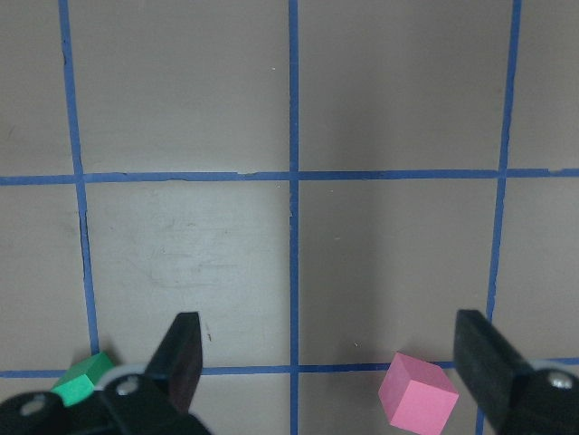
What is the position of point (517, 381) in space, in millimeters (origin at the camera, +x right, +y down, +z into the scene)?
(56, 42, 106)

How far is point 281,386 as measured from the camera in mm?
525

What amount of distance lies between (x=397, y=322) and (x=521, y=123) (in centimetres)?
27.1

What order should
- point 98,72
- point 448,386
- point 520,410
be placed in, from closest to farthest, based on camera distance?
point 520,410, point 98,72, point 448,386

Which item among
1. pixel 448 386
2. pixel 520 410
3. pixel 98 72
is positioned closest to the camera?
pixel 520 410

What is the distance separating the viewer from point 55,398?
96 millimetres

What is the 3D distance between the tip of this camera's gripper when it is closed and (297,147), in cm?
33.4

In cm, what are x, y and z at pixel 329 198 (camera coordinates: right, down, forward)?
(3.8, -2.1, 48.5)

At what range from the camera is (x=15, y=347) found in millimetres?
502

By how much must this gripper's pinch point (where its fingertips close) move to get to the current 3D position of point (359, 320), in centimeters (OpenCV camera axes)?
(6.5, 8.8, 35.4)

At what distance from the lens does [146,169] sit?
1.543ft

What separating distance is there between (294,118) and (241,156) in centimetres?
7.3

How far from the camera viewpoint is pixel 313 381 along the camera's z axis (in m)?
0.525

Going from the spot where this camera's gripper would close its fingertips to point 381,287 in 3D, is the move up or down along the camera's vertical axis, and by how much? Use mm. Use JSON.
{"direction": "down", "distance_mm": 47}

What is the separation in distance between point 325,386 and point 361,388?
1.79 inches

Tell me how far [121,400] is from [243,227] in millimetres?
394

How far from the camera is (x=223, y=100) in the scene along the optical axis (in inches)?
18.13

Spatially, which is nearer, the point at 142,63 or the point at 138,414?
the point at 138,414

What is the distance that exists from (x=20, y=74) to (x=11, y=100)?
0.029 metres

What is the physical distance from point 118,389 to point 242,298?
1.347ft

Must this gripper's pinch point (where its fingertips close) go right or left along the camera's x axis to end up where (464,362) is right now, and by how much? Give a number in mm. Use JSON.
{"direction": "right", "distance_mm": 43}

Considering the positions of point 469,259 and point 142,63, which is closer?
point 142,63

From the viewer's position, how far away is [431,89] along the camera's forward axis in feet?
1.535

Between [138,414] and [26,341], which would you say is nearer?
[138,414]

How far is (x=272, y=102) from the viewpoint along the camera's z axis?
0.463 m

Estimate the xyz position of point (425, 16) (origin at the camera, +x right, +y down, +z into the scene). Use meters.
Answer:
(0.139, -0.214, 0.455)

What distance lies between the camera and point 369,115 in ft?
1.542
